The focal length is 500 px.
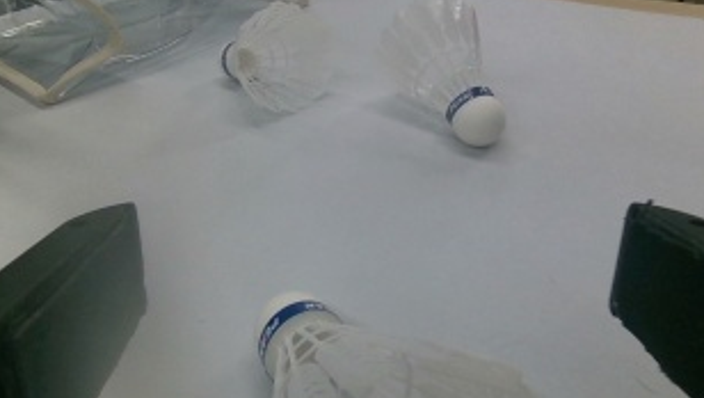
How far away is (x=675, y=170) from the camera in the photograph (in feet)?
0.74

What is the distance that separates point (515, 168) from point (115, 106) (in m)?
0.25

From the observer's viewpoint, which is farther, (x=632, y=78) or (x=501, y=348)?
(x=632, y=78)

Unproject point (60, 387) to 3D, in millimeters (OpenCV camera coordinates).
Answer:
(-39, 25, 66)

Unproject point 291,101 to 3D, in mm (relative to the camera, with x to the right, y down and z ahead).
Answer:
(-37, -60, 303)

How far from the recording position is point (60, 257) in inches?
2.77

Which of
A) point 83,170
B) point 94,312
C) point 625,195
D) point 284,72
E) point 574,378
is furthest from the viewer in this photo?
point 284,72

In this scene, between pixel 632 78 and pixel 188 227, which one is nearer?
pixel 188 227

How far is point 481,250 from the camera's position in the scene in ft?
0.64

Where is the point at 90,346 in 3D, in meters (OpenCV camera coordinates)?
(-0.039, 0.022, 0.073)

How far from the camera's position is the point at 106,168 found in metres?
0.26

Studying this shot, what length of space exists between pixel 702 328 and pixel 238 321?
0.14m

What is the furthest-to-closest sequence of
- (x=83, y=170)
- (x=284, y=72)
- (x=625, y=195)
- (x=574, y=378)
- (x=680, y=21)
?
(x=680, y=21) > (x=284, y=72) > (x=83, y=170) > (x=625, y=195) > (x=574, y=378)

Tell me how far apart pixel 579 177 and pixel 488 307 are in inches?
3.57

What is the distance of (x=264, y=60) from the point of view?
0.954 feet

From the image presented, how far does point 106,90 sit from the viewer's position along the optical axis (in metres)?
0.34

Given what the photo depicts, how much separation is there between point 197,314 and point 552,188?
0.515 feet

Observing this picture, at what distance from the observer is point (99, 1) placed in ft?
1.68

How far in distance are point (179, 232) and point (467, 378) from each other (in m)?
0.13

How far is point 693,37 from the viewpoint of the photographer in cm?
33.8

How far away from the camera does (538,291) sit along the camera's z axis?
0.18m

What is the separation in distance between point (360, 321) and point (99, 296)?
0.11 m

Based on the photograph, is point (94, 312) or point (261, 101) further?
point (261, 101)
